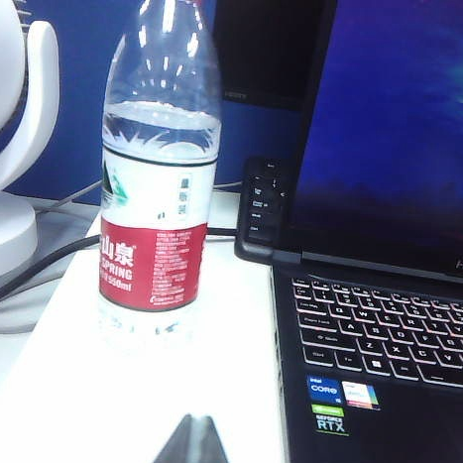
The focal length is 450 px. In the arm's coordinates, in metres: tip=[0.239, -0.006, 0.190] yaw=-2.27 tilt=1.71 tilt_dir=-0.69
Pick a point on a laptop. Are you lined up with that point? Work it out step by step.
Laptop: pixel (411, 338)
Going straight down, the gripper lands: below the image
Gap right in the image: about 0.141 m
Gap up in the image: about 0.197 m
Image right, in the arm's axes = (cos(yaw), sin(yaw)) = (cos(-2.27), sin(-2.27)) = (-0.644, -0.765)
Image up, in the arm's axes = (-sin(yaw), cos(yaw)) = (0.765, -0.644)
Move = gap right * image right + gap up * image up = 0.141 * (-0.644, -0.765) + 0.197 * (0.765, -0.644) = (0.060, -0.235) m
Target = tip + move = (0.239, -0.006) + (0.060, -0.235) = (0.299, -0.241) m
Distance to move = sqrt(0.060^2 + (-0.235)^2) = 0.243 m
Lined up (within 0.02 m)? 0.243 >= 0.02, so no
